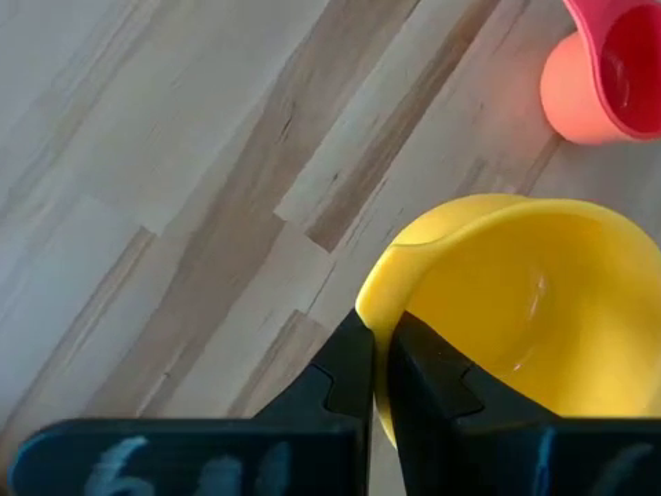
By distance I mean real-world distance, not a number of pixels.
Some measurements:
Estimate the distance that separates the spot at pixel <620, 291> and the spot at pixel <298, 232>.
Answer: 7.2 inches
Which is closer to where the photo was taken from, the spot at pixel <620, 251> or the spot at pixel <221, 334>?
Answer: the spot at pixel <620, 251>
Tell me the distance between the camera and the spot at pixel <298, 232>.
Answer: 10.6 inches
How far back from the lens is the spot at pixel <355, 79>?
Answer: 10.8 inches
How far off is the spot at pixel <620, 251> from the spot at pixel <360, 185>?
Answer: 7.2 inches
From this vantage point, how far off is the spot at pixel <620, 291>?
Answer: 4.6 inches
